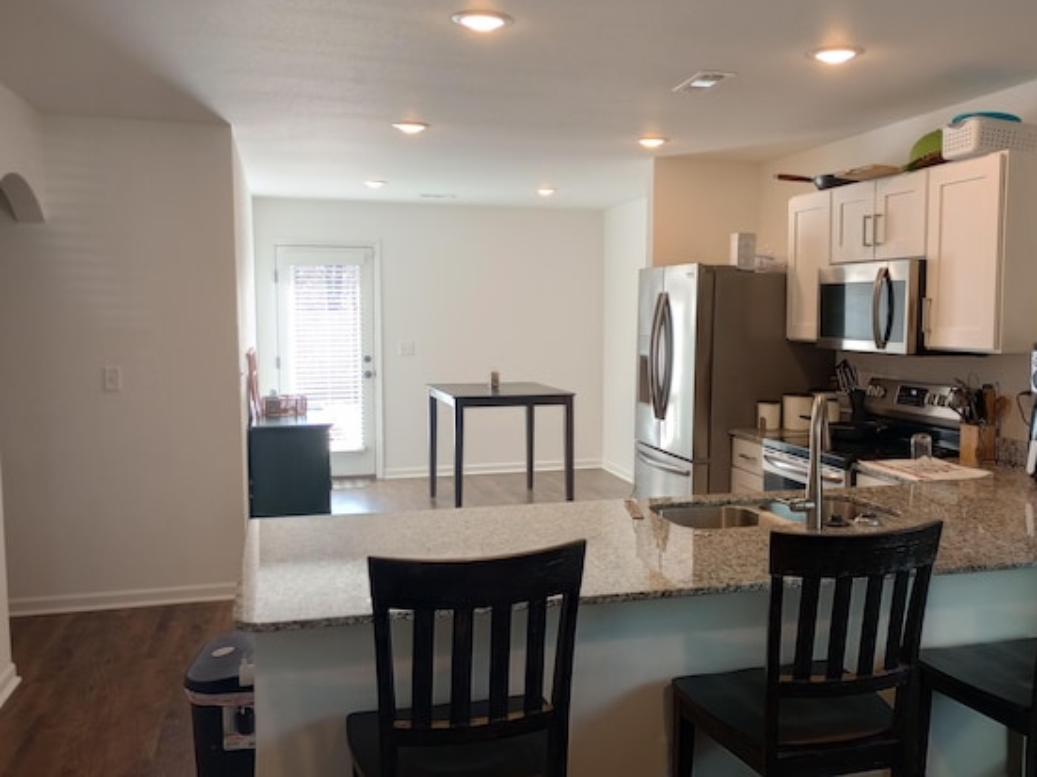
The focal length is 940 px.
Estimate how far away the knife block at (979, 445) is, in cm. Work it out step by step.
Edge pixels: (977, 424), (977, 467)
Actual size ≈ 17.1 cm
Apparent size = 467 − 424 = 43 px
Depth = focal length × actual size / apparent size = 940 × 17.1 / 43 = 373.8 cm
